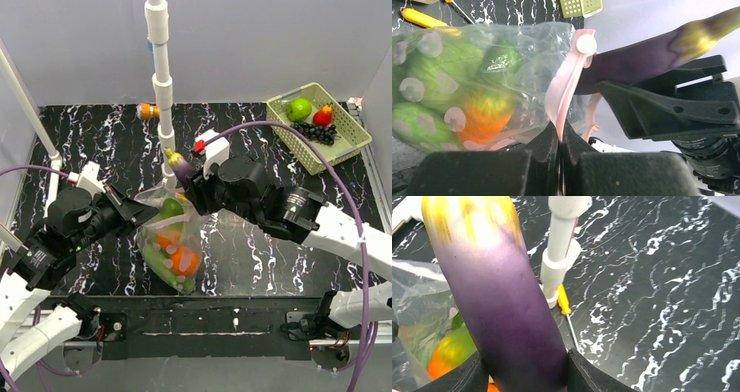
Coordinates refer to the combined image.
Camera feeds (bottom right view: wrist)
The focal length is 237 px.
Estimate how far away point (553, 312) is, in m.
0.452
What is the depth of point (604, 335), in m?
0.440
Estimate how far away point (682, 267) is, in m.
0.474
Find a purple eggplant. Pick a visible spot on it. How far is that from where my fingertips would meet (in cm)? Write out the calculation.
Where the fingertips would meet: pixel (528, 352), depth ≈ 14.9 cm
Purple eggplant: pixel (501, 309), depth ≈ 9.1 cm
Ahead = object depth - fingertip depth = 9.1 - 14.9 = -5.8 cm
Right of the fingertips ≈ -1.0 cm
Down from the fingertips ≈ -2.4 cm
Distance = √(ahead² + right² + down²) = √((-5.8)² + (-1.0)² + (-2.4)²) = 6.4 cm
